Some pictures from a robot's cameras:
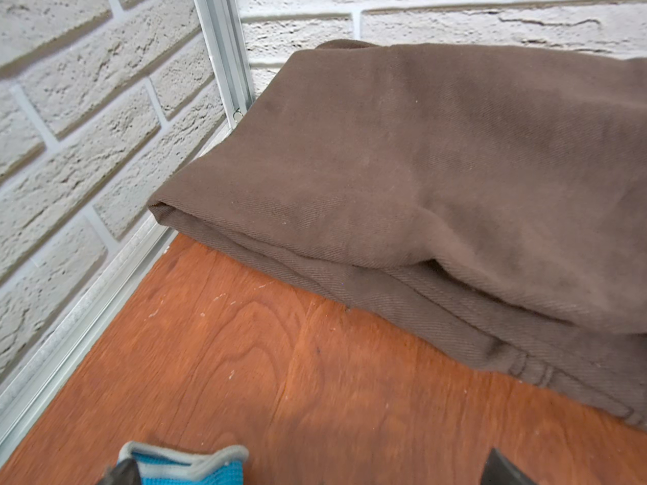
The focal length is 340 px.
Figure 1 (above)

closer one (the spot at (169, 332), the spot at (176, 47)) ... spot at (169, 332)
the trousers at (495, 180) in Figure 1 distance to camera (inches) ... 8.4
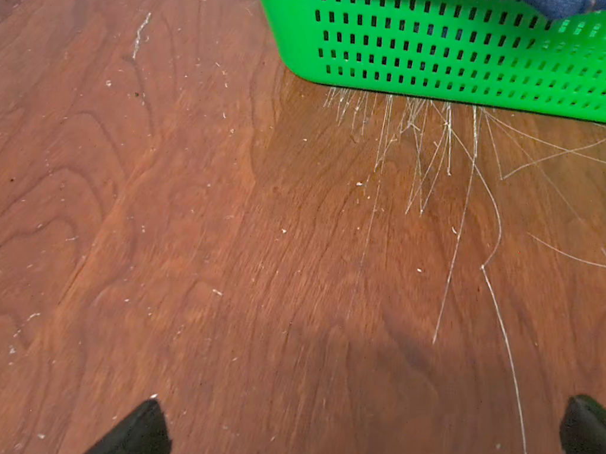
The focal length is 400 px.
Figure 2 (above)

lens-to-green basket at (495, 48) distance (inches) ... 7.3
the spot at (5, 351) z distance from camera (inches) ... 7.2
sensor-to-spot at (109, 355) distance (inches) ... 6.9
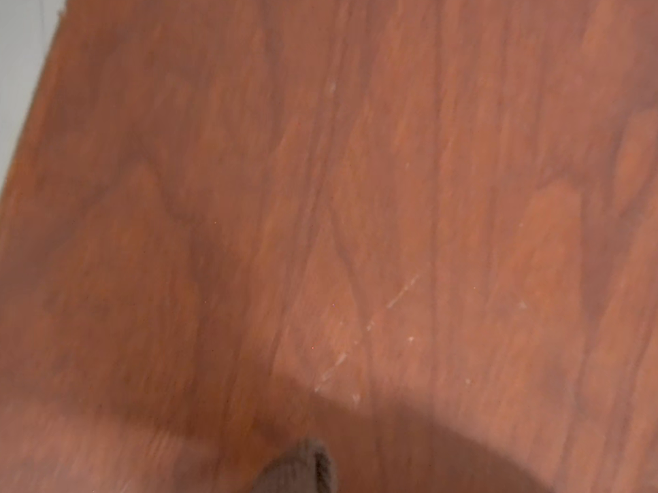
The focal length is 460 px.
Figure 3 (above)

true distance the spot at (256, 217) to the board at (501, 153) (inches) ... 2.7
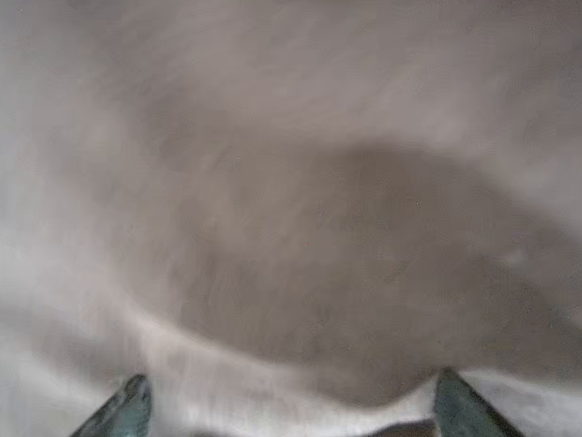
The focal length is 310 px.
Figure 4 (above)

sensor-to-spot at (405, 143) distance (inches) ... 3.2
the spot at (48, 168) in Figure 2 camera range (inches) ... 9.1
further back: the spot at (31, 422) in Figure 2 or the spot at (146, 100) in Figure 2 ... spot at (146, 100) in Figure 2
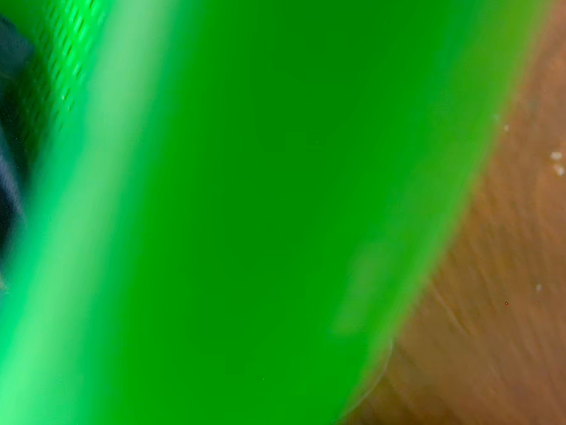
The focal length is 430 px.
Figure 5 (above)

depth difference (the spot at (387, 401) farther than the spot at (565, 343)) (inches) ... 0.9
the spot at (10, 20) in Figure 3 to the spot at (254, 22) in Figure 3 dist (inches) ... 2.5
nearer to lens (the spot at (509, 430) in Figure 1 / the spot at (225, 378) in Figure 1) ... spot at (509, 430) in Figure 1
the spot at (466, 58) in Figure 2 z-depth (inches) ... 7.8
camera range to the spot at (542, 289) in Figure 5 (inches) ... 3.3
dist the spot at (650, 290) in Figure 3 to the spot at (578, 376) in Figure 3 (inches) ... 1.3
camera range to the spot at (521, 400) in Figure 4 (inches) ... 3.8
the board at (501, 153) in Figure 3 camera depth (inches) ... 5.1
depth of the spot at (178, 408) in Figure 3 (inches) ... 4.2
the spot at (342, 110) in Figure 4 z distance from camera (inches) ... 3.2
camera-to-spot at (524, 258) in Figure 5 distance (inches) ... 3.4
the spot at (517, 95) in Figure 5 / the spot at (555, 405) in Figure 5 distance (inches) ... 2.5
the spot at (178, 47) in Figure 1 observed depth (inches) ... 14.4
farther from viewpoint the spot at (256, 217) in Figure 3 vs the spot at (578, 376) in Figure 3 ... spot at (578, 376) in Figure 3
